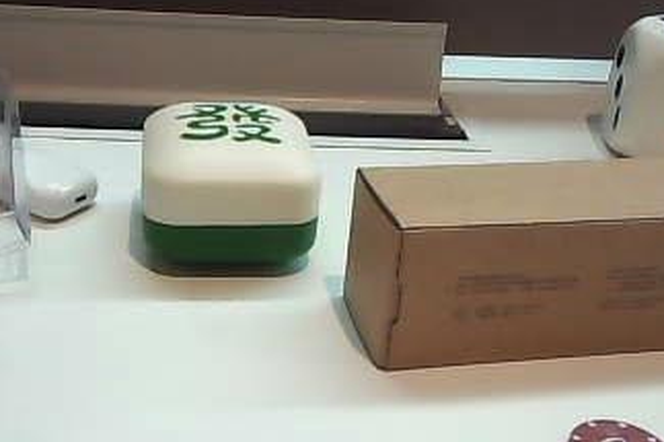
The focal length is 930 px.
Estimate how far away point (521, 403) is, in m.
0.381
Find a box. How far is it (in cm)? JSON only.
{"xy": [632, 258], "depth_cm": 39.3}
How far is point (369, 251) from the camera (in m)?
0.401
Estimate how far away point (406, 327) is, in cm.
38.7
